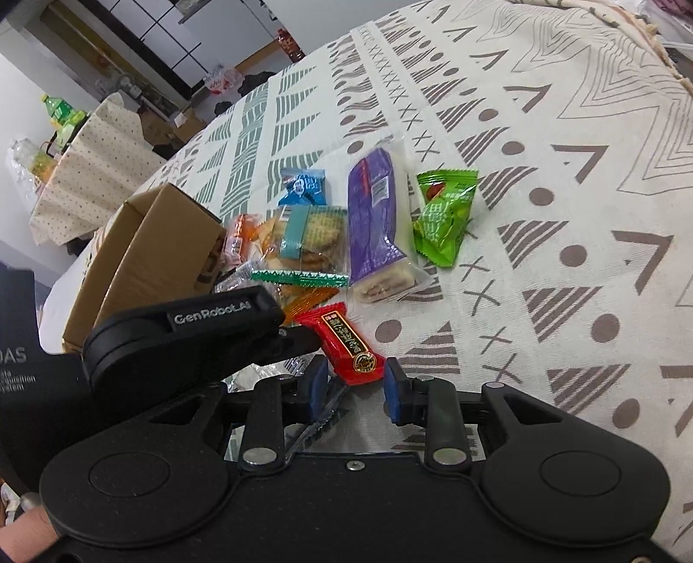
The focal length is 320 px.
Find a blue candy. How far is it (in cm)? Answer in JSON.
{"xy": [303, 186], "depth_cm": 25.3}
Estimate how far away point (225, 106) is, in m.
1.721
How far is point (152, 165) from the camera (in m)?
0.850
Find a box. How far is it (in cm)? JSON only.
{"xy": [143, 260], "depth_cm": 22.5}
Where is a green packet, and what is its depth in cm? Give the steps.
Pixel: (442, 216)
Edge pixels: (418, 216), (469, 219)
Size in the image = sqrt((469 - 418)^2 + (219 - 216)^2) = 51 px
Actual size: about 3.0 cm
Distance from the camera = focal length * actual size / size in the image = 320 * 3.0 / 51 = 18.8 cm
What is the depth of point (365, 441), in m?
0.166
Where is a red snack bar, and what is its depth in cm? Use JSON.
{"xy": [346, 342], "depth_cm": 17.0}
